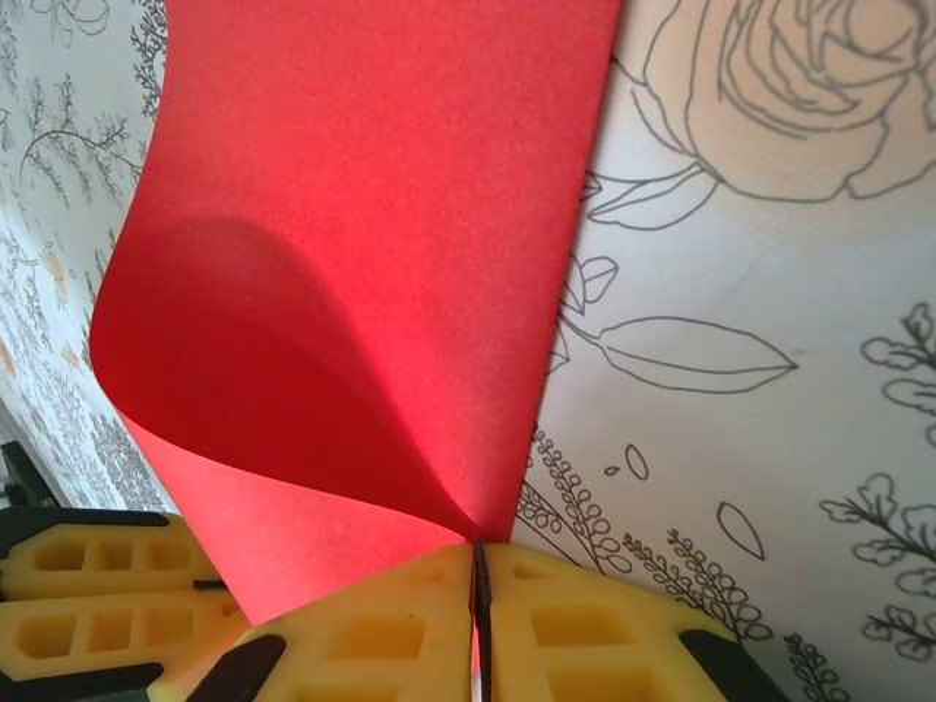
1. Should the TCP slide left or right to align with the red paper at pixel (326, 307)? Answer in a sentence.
For the red paper, it's left.
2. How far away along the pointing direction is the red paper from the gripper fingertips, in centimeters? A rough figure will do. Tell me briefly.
Looks like 2 centimetres.
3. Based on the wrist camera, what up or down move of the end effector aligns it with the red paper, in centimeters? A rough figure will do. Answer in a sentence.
Nudge it 4 centimetres up.
